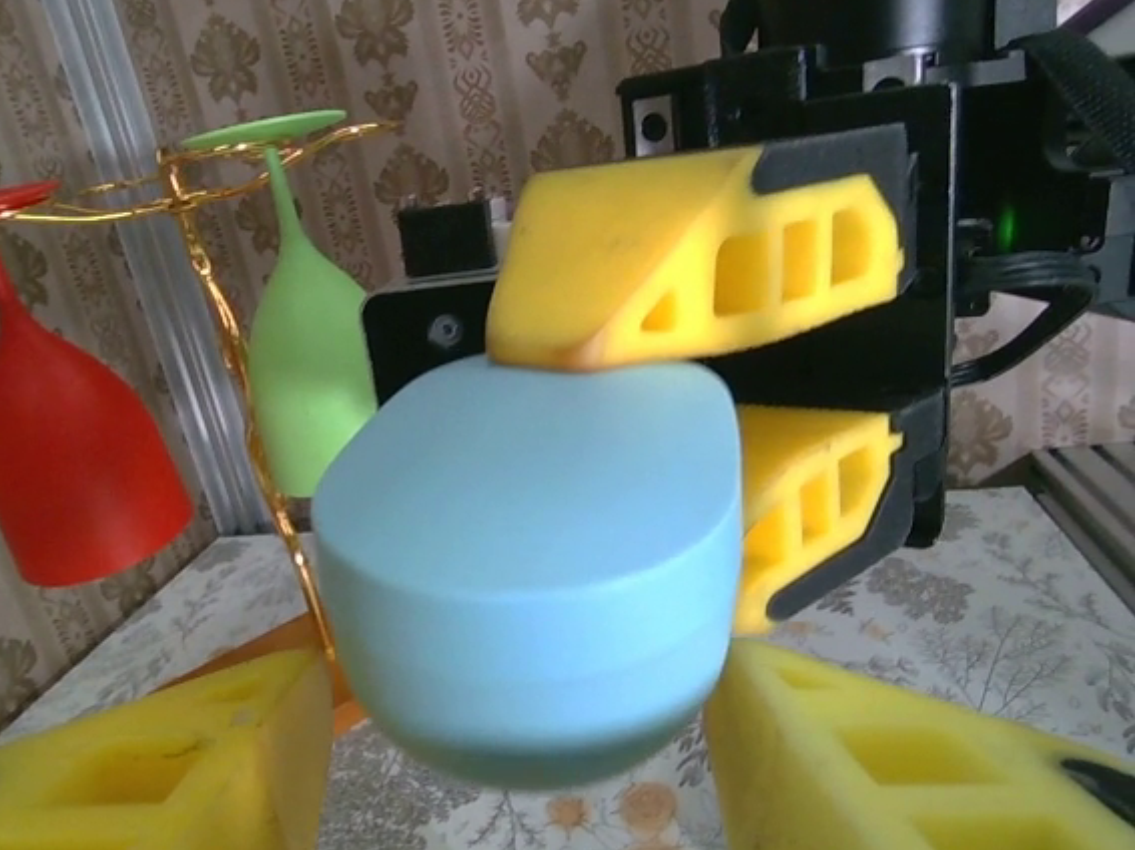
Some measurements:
**Question:** Estimate depth: the pale blue charging case near 528,528.
**Answer:** ~6.3 centimeters

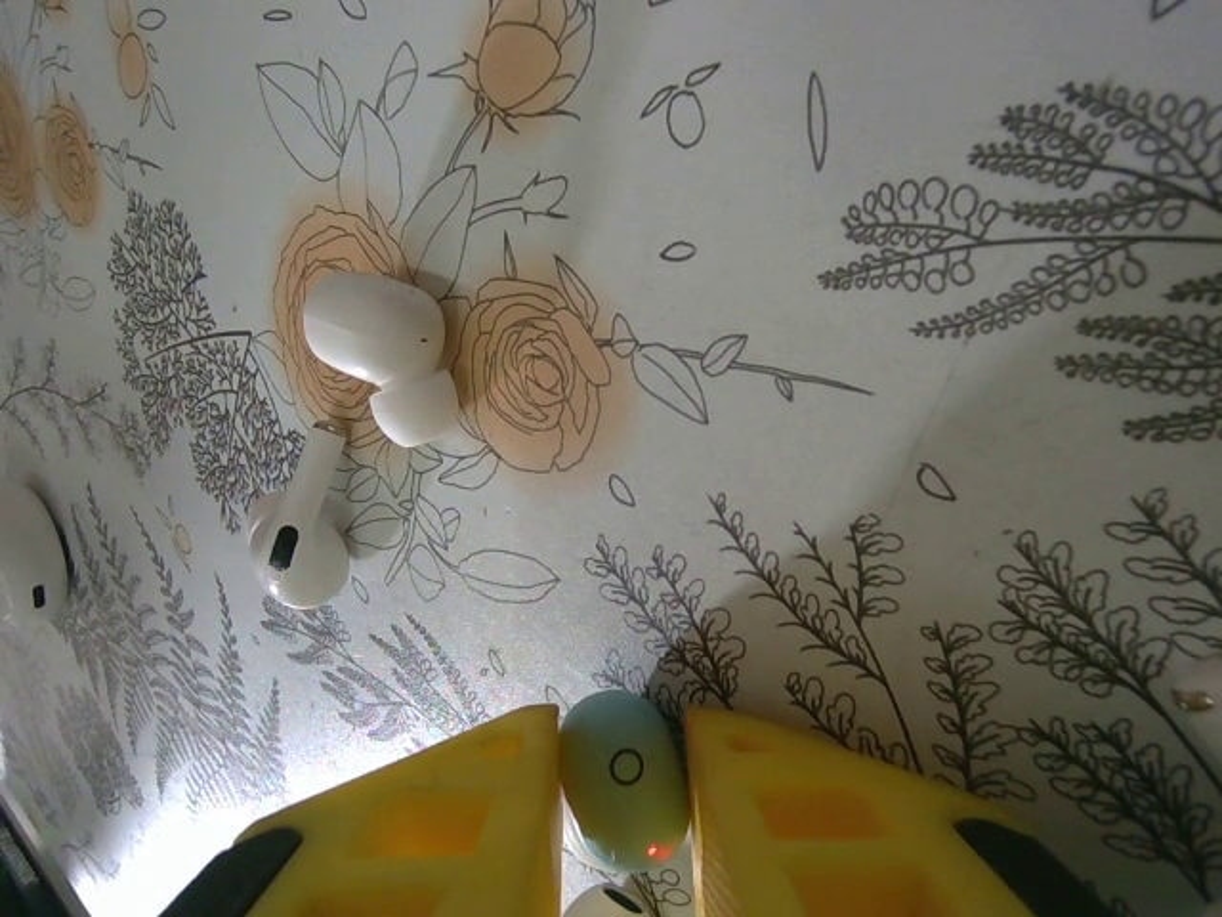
**Question:** Estimate depth: the white earbud near 375,325.
**Answer:** ~9.8 centimeters

